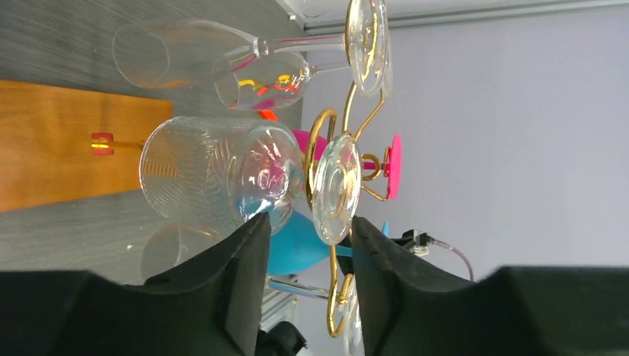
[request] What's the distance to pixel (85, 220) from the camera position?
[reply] 38.0 cm
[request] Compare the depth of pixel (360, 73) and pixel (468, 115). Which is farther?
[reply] pixel (468, 115)
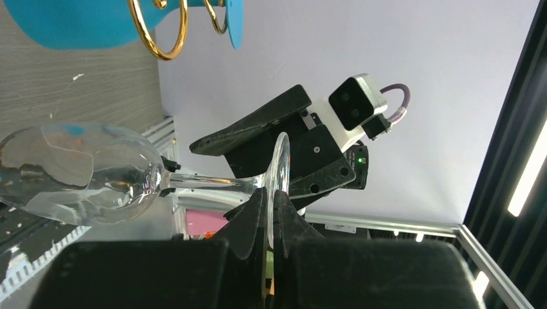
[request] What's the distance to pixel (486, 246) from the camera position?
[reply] 234.4 cm
